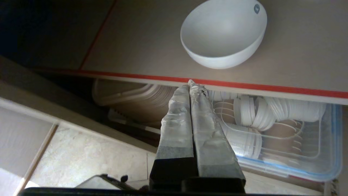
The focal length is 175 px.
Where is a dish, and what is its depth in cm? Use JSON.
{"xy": [221, 38], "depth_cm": 27.8}
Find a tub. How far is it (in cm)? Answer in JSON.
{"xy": [330, 152], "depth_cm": 34.3}
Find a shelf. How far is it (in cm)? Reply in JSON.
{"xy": [152, 46], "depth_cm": 35.8}
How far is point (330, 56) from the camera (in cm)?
23.1
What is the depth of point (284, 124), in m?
0.437
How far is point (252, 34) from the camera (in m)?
0.243
